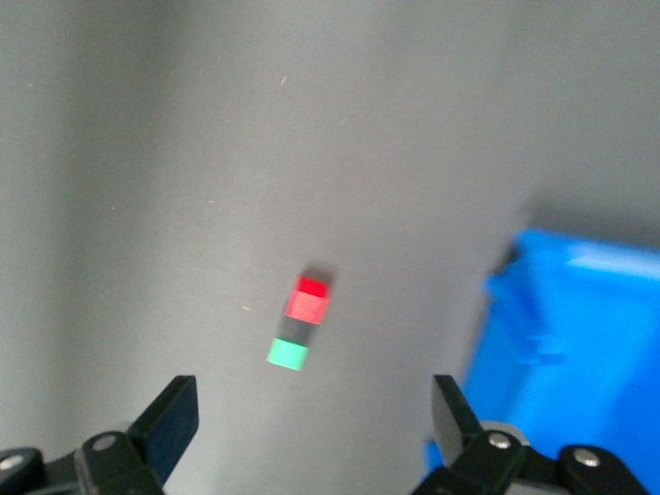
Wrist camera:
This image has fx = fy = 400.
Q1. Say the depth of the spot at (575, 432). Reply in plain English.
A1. Somewhere near 51.0 cm.

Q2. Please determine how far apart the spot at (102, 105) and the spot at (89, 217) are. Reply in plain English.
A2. Best guess: 12.1 cm.

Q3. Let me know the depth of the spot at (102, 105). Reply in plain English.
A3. It's about 39.6 cm away.

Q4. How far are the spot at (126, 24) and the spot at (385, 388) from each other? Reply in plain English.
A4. Roughly 50.2 cm.

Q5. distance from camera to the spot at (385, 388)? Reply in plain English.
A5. About 53.0 cm.

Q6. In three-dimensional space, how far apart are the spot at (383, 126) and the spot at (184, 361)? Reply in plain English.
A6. Looks like 37.4 cm.

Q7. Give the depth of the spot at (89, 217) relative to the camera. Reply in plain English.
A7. Estimated at 43.5 cm.

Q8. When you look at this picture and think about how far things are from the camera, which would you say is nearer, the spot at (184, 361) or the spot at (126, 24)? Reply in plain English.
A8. The spot at (126, 24) is nearer the lens.

